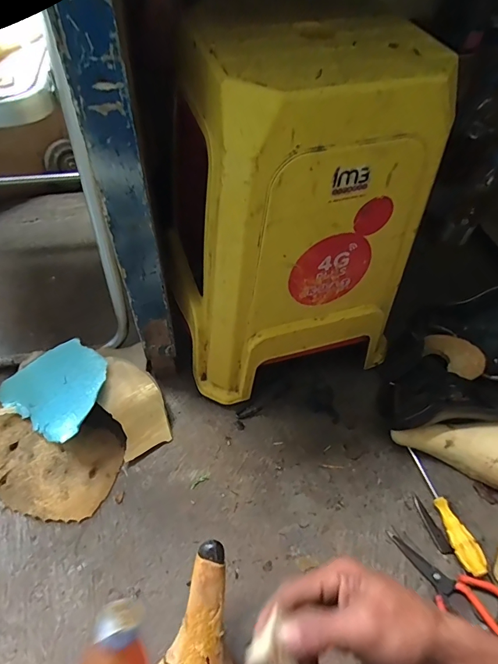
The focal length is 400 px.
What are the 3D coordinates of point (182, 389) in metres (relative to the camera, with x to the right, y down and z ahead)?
(-0.119, 0.105, 0.721)

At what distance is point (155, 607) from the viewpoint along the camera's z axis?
0.52 m

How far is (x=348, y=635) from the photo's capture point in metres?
0.28

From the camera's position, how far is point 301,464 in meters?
0.65

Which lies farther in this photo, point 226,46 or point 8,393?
point 8,393

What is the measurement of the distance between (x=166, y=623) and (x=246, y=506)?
0.603 ft

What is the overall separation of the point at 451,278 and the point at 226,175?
2.420ft

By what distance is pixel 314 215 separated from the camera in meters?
0.47

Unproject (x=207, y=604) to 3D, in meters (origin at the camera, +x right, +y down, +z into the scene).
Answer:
(-0.047, 0.307, 0.441)

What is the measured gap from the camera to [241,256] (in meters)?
0.49

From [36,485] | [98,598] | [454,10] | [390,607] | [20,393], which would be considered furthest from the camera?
[454,10]

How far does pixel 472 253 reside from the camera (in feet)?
3.05

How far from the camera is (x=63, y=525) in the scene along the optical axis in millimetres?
571

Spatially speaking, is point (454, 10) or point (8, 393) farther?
point (454, 10)

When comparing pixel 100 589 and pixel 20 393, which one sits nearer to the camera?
pixel 100 589

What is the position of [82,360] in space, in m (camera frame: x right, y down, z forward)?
(-0.268, 0.047, 0.644)

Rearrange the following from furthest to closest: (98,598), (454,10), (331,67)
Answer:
(454,10) > (98,598) > (331,67)

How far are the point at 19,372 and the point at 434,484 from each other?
0.72 metres

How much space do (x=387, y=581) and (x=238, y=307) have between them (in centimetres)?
35.5

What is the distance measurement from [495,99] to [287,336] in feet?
2.07

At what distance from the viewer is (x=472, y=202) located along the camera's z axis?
0.88m

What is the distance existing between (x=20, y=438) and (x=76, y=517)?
0.534ft

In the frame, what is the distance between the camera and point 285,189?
1.413ft
